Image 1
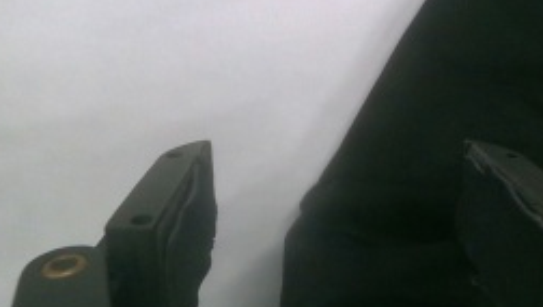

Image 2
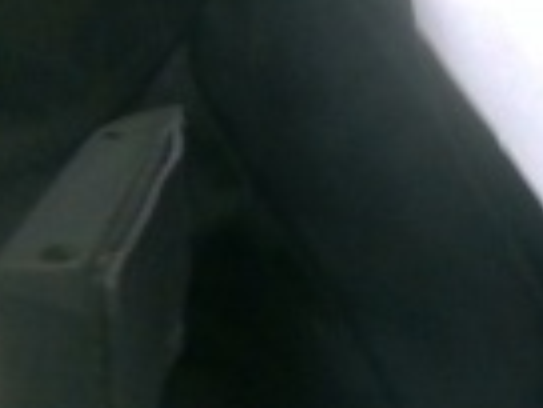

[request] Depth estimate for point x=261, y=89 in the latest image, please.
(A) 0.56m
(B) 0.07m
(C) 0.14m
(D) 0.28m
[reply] (C) 0.14m
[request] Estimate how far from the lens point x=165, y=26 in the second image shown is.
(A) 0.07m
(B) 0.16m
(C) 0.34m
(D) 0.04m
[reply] (B) 0.16m
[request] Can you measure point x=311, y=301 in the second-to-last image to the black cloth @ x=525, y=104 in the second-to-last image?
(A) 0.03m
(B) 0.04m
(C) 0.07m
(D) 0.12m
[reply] (D) 0.12m
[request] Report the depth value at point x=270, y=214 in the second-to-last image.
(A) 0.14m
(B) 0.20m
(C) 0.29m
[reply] (A) 0.14m
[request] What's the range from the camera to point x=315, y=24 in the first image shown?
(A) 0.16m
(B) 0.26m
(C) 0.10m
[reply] (A) 0.16m
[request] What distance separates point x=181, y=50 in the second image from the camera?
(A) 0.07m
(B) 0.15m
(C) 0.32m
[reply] (B) 0.15m
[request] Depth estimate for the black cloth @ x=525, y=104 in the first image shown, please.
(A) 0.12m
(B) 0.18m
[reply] (B) 0.18m
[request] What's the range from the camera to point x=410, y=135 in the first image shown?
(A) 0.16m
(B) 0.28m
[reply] (A) 0.16m
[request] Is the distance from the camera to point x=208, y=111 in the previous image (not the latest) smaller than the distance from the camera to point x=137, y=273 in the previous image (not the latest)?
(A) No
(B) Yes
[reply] (A) No
